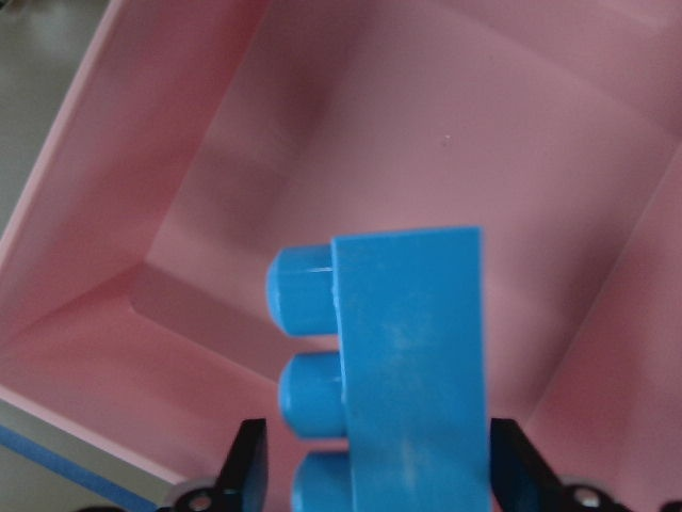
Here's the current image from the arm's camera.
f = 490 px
Input: how about pixel x=650, y=120, is it farther than 400 mm from the camera
Output: No
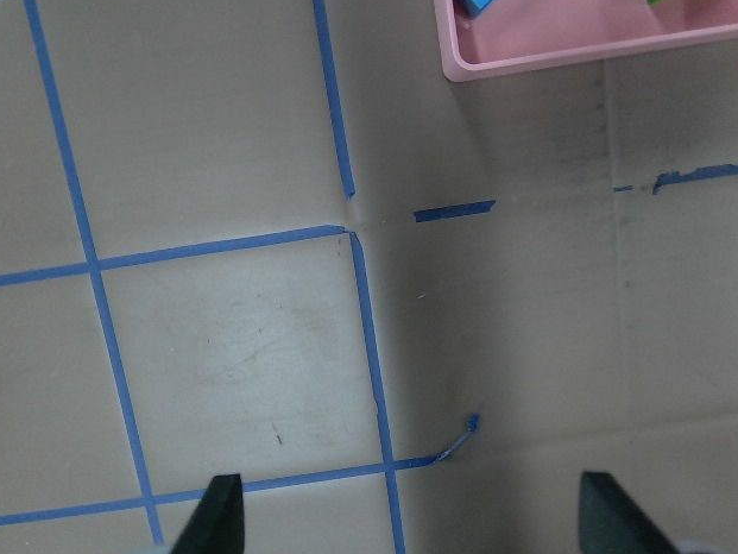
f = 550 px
Input: how about pixel x=38, y=81, is it farther than 700 mm from the camera
Output: No
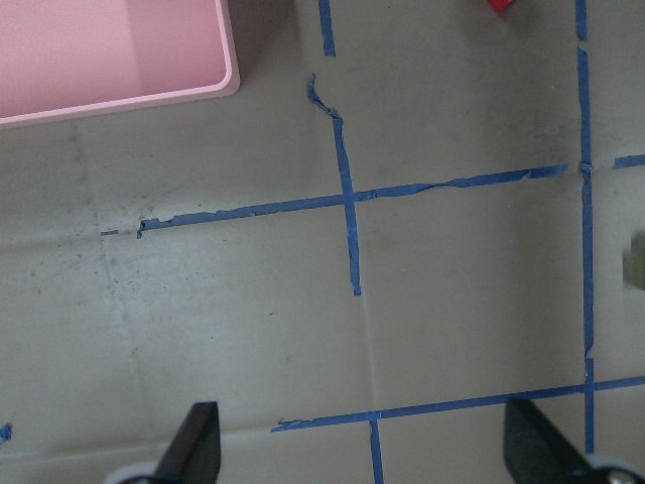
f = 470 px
Input: how about pixel x=105, y=455, is it farther than 300 mm from the camera
Output: Yes
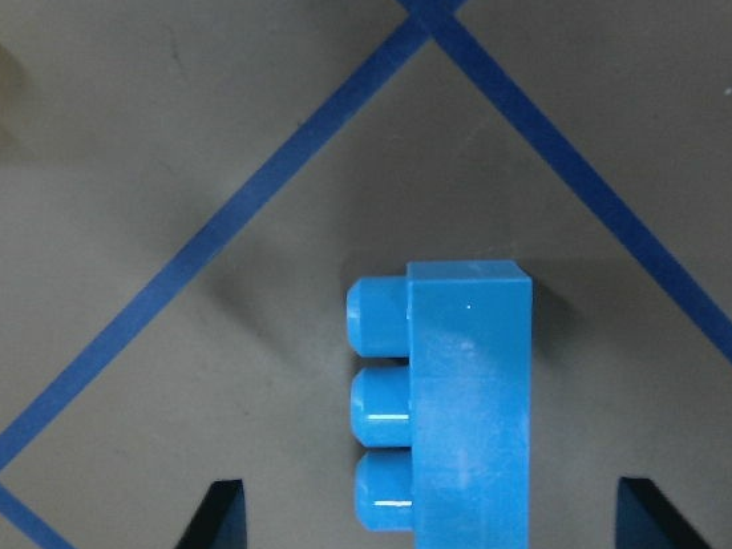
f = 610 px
Input: how about pixel x=389, y=128, is it farther than 100 mm from the camera
Output: Yes
